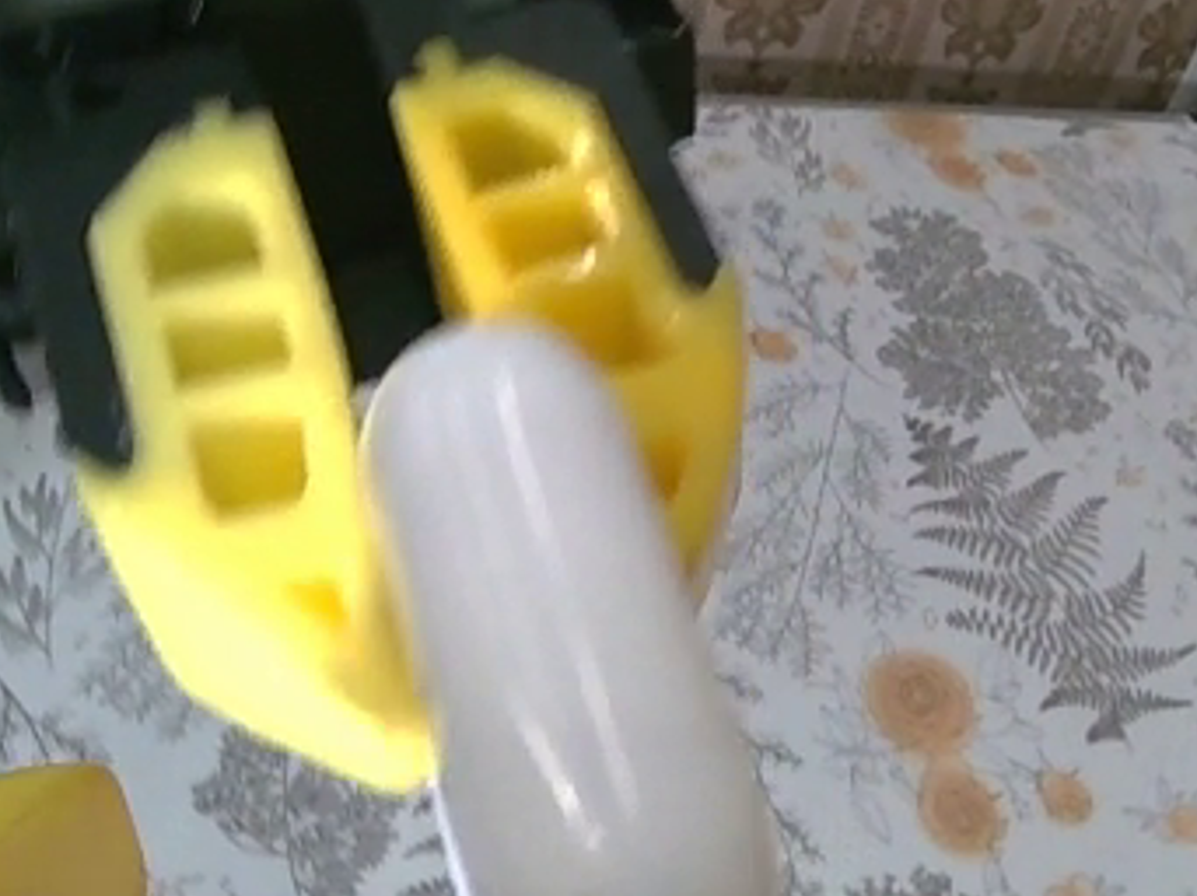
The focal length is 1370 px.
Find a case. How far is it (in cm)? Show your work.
Position in the image: (572, 687)
Edge pixels: (431, 718), (710, 648)
Size in pixels = sqrt((710 - 431)^2 + (718 - 648)^2) = 288 px
Physical size: about 2.3 cm
Distance = focal length * physical size / size in pixels = 1370 * 2.3 / 288 = 10.9 cm
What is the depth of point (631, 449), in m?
0.118
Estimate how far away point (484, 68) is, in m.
0.146
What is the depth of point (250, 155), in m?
0.137
